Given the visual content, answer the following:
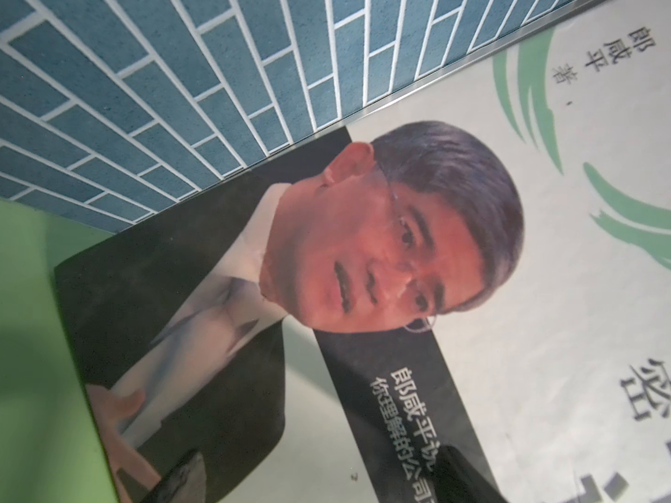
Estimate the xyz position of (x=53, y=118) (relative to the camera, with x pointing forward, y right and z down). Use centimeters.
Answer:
(29.0, -26.6, -11.6)

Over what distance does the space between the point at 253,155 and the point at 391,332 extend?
425mm

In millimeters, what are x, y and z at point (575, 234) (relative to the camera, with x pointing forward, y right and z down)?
(111, 80, -4)

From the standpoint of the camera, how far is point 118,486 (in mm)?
95

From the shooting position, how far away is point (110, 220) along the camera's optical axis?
0.46 m

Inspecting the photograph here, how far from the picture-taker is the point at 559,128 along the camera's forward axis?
0.12 m

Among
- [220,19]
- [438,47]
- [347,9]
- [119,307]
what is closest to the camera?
[119,307]

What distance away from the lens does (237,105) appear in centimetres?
37.9

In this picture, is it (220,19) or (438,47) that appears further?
(438,47)

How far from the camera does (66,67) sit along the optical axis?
10.23 inches

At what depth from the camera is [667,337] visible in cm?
10.1

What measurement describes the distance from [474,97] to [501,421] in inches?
4.14

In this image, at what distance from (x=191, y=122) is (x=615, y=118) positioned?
1.242 ft

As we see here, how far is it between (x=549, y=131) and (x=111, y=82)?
0.34m

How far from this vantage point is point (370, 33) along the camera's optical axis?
1.254 feet

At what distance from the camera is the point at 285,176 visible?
13.5 cm

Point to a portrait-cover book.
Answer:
(414, 242)

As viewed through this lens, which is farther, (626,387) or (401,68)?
(401,68)
